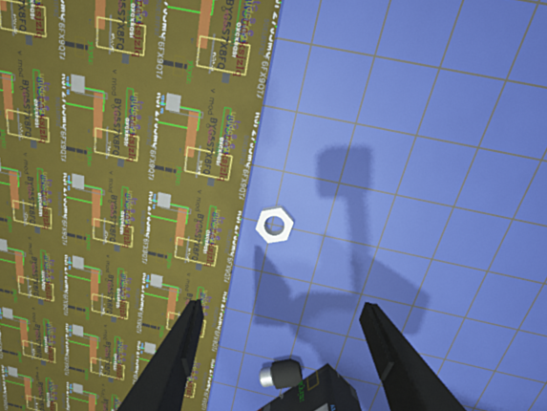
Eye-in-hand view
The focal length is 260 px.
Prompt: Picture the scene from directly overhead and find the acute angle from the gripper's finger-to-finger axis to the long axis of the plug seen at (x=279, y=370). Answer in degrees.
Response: 18 deg

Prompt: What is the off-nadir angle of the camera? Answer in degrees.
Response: 12 deg

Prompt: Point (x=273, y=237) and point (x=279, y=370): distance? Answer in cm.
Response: 12.5 cm

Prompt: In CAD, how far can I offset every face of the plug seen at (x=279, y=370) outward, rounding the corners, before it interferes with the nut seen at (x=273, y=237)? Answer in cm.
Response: 11.7 cm

